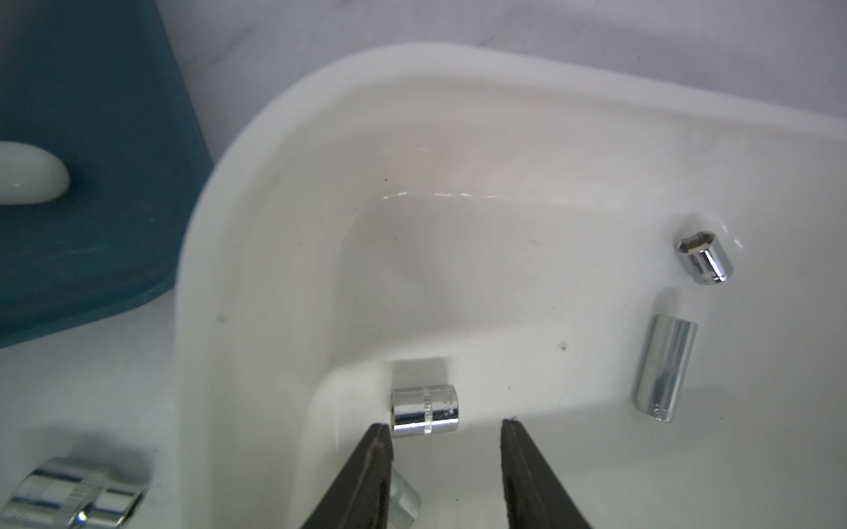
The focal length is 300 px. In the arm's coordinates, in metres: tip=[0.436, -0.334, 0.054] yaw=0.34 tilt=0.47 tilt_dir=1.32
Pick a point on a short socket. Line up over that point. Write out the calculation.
Short socket: at (425, 410)
Where the gripper would land: (416, 390)
Gap right in the image ≈ 0.003 m
Gap up in the image ≈ -0.007 m
Image right, in the arm's axes = (cos(yaw), sin(yaw)) = (cos(0.34), sin(0.34)) = (0.943, 0.333)
Image up, in the arm's axes = (-sin(yaw), cos(yaw)) = (-0.333, 0.943)
Move = gap right × image right + gap up × image up = 0.003 × (0.943, 0.333) + (-0.007) × (-0.333, 0.943) = (0.005, -0.006) m
New position = tip + move = (0.436, -0.334) + (0.005, -0.006) = (0.441, -0.340) m
Distance to move = √(0.005² + (-0.006)²) = 0.008 m
Lined up before moving (within 0.02 m)? 0.008 < 0.02, so yes
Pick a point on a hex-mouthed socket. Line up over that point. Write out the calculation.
Hex-mouthed socket: at (705, 258)
Where the gripper would land: (416, 390)
Gap right in the image ≈ 0.134 m
Gap up in the image ≈ 0.048 m
Image right, in the arm's axes = (cos(yaw), sin(yaw)) = (cos(0.34), sin(0.34)) = (0.943, 0.333)
Image up, in the arm's axes = (-sin(yaw), cos(yaw)) = (-0.333, 0.943)
Move = gap right × image right + gap up × image up = 0.134 × (0.943, 0.333) + 0.048 × (-0.333, 0.943) = (0.110, 0.090) m
New position = tip + move = (0.436, -0.334) + (0.110, 0.090) = (0.546, -0.244) m
Distance to move = √(0.110² + 0.090²) = 0.142 m
Lined up before moving (within 0.02 m)? 0.142 ≥ 0.02, so no
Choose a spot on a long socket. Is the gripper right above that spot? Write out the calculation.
Long socket: at (664, 373)
Where the gripper would land: (416, 390)
Gap right in the image ≈ 0.121 m
Gap up in the image ≈ -0.005 m (measured parallel to the ground, though from here the point appears above the landing spot)
Image right, in the arm's axes = (cos(yaw), sin(yaw)) = (cos(0.34), sin(0.34)) = (0.943, 0.333)
Image up, in the arm's axes = (-sin(yaw), cos(yaw)) = (-0.333, 0.943)
Move = gap right × image right + gap up × image up = 0.121 × (0.943, 0.333) + (-0.005) × (-0.333, 0.943) = (0.116, 0.036) m
New position = tip + move = (0.436, -0.334) + (0.116, 0.036) = (0.552, -0.298) m
Distance to move = √(0.116² + 0.036²) = 0.121 m
Lined up (within 0.02 m)? 0.121 ≥ 0.02, so no
